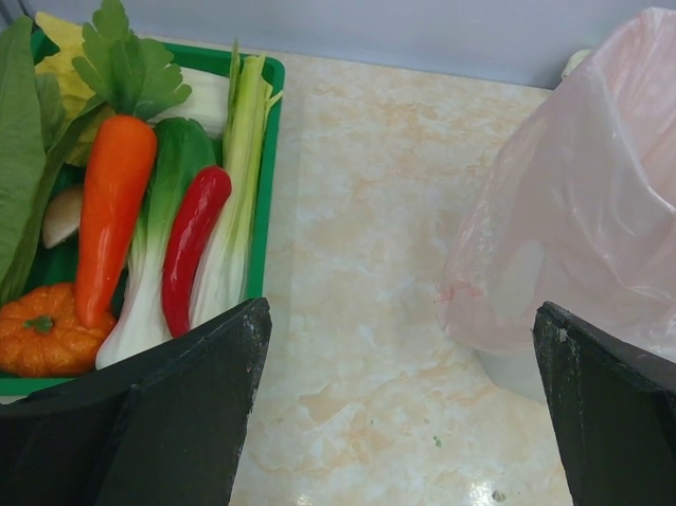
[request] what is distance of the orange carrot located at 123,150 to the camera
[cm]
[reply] 36.1 cm from the camera.
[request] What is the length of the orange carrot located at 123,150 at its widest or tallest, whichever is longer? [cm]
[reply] I'd guess 16.1 cm.
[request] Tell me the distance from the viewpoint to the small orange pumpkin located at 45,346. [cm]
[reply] 32.1 cm.
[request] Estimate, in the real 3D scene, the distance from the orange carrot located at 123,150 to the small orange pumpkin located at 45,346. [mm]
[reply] approx 156 mm
